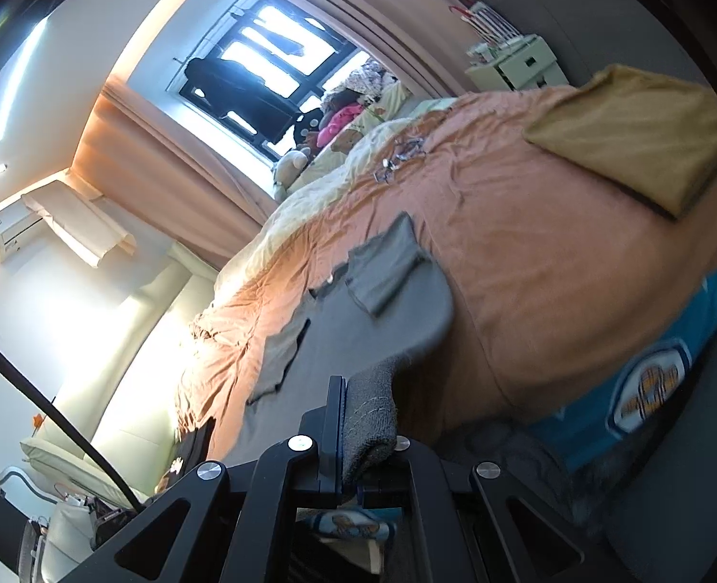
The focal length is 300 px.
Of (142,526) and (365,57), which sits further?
(365,57)

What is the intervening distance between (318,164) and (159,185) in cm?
120.9

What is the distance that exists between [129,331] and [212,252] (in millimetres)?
891

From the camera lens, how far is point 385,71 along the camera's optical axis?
58.94 inches

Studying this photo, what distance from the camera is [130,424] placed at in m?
1.179

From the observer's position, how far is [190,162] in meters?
1.700

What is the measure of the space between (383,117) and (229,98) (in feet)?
3.797

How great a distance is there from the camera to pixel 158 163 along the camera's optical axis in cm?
167.7

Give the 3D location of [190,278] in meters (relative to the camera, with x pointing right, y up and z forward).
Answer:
(-1.286, 0.111, 2.088)

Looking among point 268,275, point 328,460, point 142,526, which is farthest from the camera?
point 268,275

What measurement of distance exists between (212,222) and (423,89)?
1671 mm

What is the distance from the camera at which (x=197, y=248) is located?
215.8 centimetres

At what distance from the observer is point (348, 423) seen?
9.2 cm

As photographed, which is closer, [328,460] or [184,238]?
[328,460]

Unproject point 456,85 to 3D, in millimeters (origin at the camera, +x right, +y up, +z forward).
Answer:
(542, 1135, 1329)

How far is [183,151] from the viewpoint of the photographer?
1634 mm

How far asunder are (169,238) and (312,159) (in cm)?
133.8

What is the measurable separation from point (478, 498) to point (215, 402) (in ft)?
3.739

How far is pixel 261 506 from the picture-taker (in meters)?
0.053

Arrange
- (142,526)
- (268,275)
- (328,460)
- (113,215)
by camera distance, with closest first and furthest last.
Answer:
1. (142,526)
2. (328,460)
3. (268,275)
4. (113,215)

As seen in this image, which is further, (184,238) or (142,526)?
(184,238)

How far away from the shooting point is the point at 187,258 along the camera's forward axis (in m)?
2.129

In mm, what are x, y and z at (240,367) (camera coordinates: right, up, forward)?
(-430, -273, 1026)
